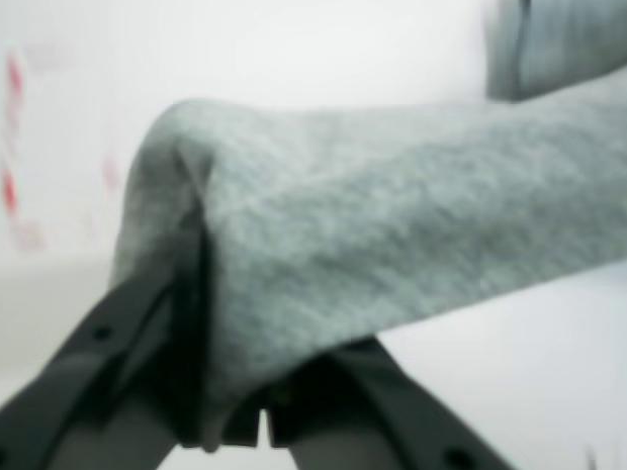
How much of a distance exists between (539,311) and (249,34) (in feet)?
0.74

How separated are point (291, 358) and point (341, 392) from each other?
0.01 meters

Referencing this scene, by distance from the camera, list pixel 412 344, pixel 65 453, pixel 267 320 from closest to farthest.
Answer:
1. pixel 65 453
2. pixel 267 320
3. pixel 412 344

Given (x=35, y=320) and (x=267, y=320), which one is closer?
(x=267, y=320)

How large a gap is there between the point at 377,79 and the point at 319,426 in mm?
253

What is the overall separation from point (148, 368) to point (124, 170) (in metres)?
0.26

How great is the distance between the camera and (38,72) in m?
0.37

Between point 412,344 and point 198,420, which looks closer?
point 198,420

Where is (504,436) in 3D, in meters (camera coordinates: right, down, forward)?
(0.078, 0.084, 0.237)

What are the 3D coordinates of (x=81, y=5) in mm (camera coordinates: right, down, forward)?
(-166, -163, 383)

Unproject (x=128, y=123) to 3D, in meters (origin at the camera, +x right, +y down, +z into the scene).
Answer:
(-0.115, -0.069, 0.335)

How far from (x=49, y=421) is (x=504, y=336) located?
8.80 inches

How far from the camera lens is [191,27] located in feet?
1.16

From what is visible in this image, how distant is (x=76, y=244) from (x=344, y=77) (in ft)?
0.59

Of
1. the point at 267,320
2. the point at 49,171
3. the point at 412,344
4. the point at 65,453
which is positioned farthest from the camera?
the point at 49,171

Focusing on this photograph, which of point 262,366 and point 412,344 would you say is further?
point 412,344

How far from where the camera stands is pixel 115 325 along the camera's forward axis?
0.08 m

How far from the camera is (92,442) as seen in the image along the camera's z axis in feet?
0.22

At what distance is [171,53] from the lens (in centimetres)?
34.9

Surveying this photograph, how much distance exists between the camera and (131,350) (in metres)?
0.08

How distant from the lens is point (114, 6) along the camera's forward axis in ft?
1.23

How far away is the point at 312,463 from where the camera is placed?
0.09 m

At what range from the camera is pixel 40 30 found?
0.38 meters
